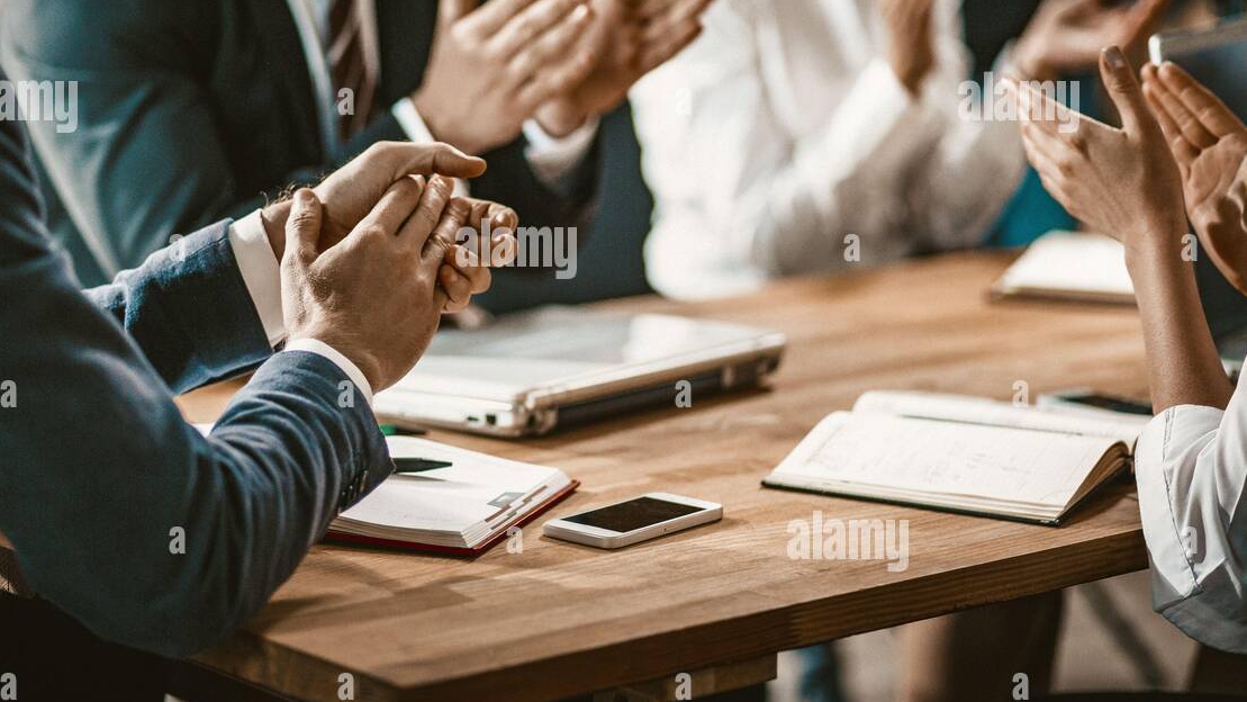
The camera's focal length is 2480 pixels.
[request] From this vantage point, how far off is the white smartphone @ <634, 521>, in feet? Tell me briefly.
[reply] Somewhere near 5.3 feet.
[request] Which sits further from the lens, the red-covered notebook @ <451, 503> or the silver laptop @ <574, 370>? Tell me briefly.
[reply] Looks like the silver laptop.
